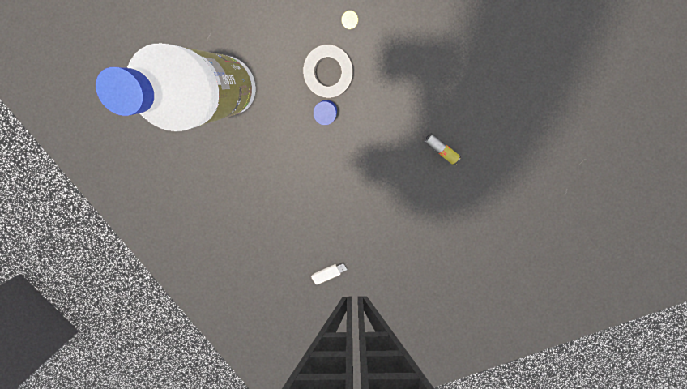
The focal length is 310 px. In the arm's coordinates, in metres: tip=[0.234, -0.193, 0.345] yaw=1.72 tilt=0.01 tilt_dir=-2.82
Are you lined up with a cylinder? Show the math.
Cylinder: pixel (325, 112)
Spot straight below the gripper: (351, 139)
Error right in the image ≈ -0.029 m
Error up in the image ≈ 0.038 m
Image right, in the arm's axes = (cos(yaw), sin(yaw)) = (cos(1.72), sin(1.72)) = (-0.149, 0.989)
Image up, in the arm's axes = (-sin(yaw), cos(yaw)) = (-0.989, -0.149)
Move = error right · image right + error up · image up = -0.029 · (-0.149, 0.989) + 0.038 · (-0.989, -0.149) = (-0.033, -0.034) m
Goal = tip + move = (0.234, -0.193) + (-0.033, -0.034) = (0.201, -0.227) m
Length of the move = √((-0.033)² + (-0.034)²) = 0.047 m
Lined up (within 0.02 m)? 0.047 ≥ 0.02, so no
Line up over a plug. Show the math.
Plug: pixel (328, 273)
Spot straight below the gripper: (351, 139)
Error right in the image ≈ -0.040 m
Error up in the image ≈ -0.199 m
Image right, in the arm's axes = (cos(yaw), sin(yaw)) = (cos(1.72), sin(1.72)) = (-0.149, 0.989)
Image up, in the arm's axes = (-sin(yaw), cos(yaw)) = (-0.989, -0.149)
Move = error right · image right + error up · image up = -0.040 · (-0.149, 0.989) + (-0.199) · (-0.989, -0.149) = (0.203, -0.010) m
Goal = tip + move = (0.234, -0.193) + (0.203, -0.010) = (0.437, -0.203) m
Length of the move = √(0.203² + (-0.010)²) = 0.203 m
Lined up already (within 0.02 m)? 0.203 ≥ 0.02, so no
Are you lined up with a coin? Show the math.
Coin: pixel (349, 19)
Spot straight below the gripper: (351, 139)
Error right in the image ≈ 0.002 m
Error up in the image ≈ 0.135 m
Image right, in the arm's axes = (cos(yaw), sin(yaw)) = (cos(1.72), sin(1.72)) = (-0.149, 0.989)
Image up, in the arm's axes = (-sin(yaw), cos(yaw)) = (-0.989, -0.149)
Move = error right · image right + error up · image up = 0.002 · (-0.149, 0.989) + 0.135 · (-0.989, -0.149) = (-0.134, -0.018) m
Goal = tip + move = (0.234, -0.193) + (-0.134, -0.018) = (0.100, -0.211) m
Length of the move = √((-0.134)² + (-0.018)²) = 0.135 m
Lined up (within 0.02 m)? 0.135 ≥ 0.02, so no
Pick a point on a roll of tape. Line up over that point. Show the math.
Roll of tape: pixel (312, 70)
Spot straight below the gripper: (351, 139)
Error right in the image ≈ -0.042 m
Error up in the image ≈ 0.083 m
Image right, in the arm's axes = (cos(yaw), sin(yaw)) = (cos(1.72), sin(1.72)) = (-0.149, 0.989)
Image up, in the arm's axes = (-sin(yaw), cos(yaw)) = (-0.989, -0.149)
Move = error right · image right + error up · image up = -0.042 · (-0.149, 0.989) + 0.083 · (-0.989, -0.149) = (-0.076, -0.054) m
Goal = tip + move = (0.234, -0.193) + (-0.076, -0.054) = (0.158, -0.247) m
Length of the move = √((-0.076)² + (-0.054)²) = 0.093 m
Lined up already (within 0.02 m)? 0.093 ≥ 0.02, so no
